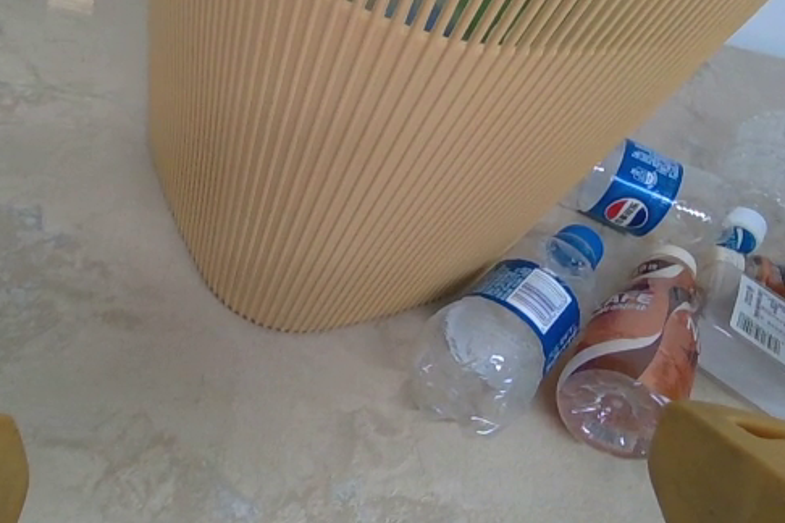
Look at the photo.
(1) To place a caption next to the blue-labelled bottle at (503,339) outside the gap between the blue-labelled bottle at (503,339) and the gripper, should it sit to the left or right of the blue-labelled bottle at (503,339)?
Solution: Right.
(2) Which way, right or left, should a helper shove the brown bottle at (632,357), as seen by the camera, so the gap between it and the gripper grows?
Solution: Right.
(3) If the blue-labelled bottle at (503,339) is tapped gently on its right side as the camera sees it, so it shifts a bit, are the brown bottle at (632,357) and the blue-labelled bottle at (503,339) closer together or further apart afterwards?
Solution: Further apart.
